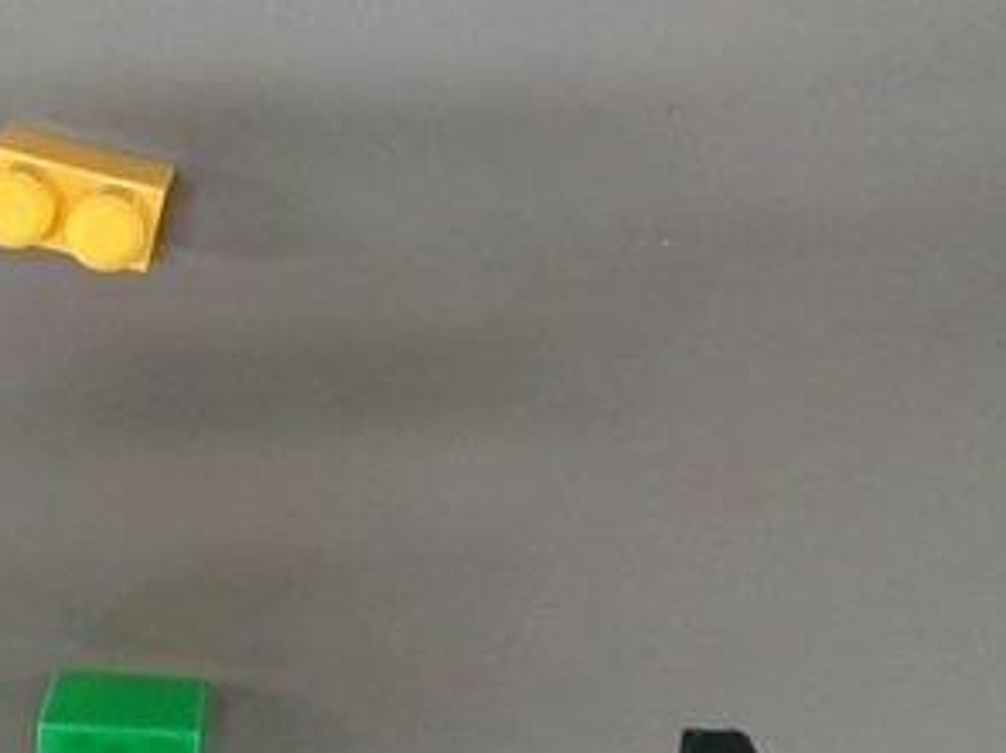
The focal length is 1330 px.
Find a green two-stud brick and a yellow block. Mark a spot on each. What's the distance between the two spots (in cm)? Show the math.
Green two-stud brick: at (114, 737), depth ≈ 51.2 cm
Yellow block: at (69, 195), depth ≈ 45.3 cm
Gap across the image ≈ 20.8 cm
Depth gap = 51.2 − 45.3 = 5.9 cm
Total distance = √(gap across the image² + depth gap²) = √(20.8² + 5.9²) = 21.6 cm
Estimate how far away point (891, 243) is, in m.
0.518
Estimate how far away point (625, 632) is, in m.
0.559
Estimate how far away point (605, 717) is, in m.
0.570
